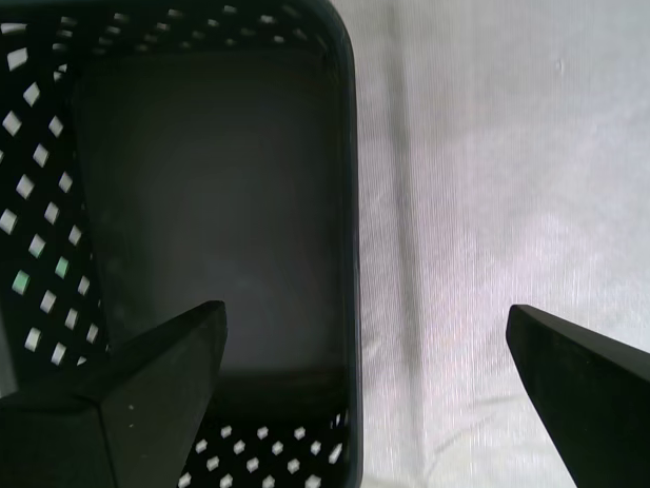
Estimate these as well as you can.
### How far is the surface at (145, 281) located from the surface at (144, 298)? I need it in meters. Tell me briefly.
That's roughly 0.009m.

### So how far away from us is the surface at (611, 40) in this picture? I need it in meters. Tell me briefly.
Roughly 0.160m.

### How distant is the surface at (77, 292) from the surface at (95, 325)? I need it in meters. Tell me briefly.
Looks like 0.021m.

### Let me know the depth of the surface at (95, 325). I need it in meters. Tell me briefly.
Its depth is about 0.198m.

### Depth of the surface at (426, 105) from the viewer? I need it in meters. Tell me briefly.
It's 0.172m away.

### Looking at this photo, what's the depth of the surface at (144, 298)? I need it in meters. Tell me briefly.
It's roughly 0.202m from the lens.

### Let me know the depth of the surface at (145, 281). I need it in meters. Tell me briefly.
About 0.200m.

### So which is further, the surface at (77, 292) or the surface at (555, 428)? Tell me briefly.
the surface at (77, 292)

